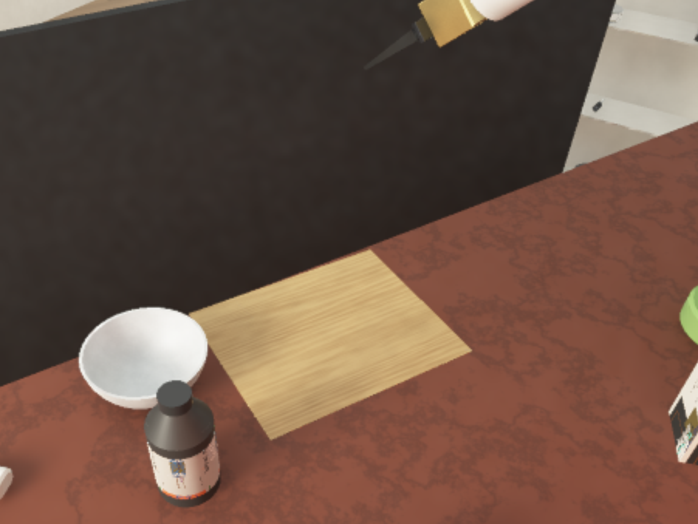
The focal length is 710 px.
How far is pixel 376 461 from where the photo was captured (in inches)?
27.52

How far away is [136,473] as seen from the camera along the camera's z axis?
0.668 metres

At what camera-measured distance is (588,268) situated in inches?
37.80

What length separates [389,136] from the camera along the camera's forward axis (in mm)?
1395

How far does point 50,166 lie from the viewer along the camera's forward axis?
3.349ft

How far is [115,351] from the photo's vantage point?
0.768 metres
